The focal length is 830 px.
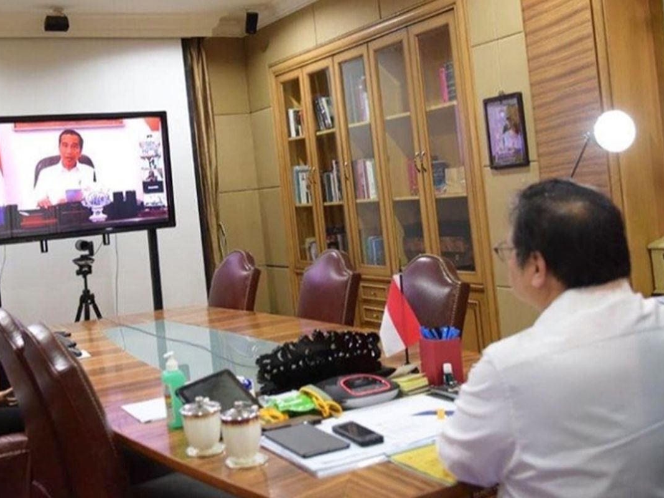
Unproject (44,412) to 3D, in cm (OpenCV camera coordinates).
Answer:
(-69, 39, 201)

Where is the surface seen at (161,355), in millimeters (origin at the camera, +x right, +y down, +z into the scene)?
(-603, 376, 2955)

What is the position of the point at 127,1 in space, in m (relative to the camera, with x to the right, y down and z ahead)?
(-1.33, -1.61, 5.45)

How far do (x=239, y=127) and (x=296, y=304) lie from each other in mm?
1428

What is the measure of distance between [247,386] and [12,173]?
3.49 metres

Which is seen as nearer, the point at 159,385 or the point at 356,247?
the point at 159,385

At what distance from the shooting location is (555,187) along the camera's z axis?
1.46 metres

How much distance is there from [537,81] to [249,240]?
124 inches

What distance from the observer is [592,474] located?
4.24 feet

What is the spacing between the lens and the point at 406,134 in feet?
15.6

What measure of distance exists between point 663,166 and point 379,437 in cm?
233

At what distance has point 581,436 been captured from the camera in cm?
130

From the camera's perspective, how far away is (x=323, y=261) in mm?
3615

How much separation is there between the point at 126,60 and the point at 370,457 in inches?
193

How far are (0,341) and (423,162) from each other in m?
2.87

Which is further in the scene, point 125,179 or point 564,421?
point 125,179

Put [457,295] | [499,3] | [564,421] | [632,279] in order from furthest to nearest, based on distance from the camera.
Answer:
[499,3] > [632,279] > [457,295] > [564,421]

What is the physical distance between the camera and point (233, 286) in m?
4.26

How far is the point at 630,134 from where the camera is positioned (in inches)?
121

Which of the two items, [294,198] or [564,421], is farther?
[294,198]

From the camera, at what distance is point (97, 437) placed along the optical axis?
1890 mm

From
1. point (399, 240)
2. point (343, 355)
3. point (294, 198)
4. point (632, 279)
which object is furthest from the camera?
point (294, 198)

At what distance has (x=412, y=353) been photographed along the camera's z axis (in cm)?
251
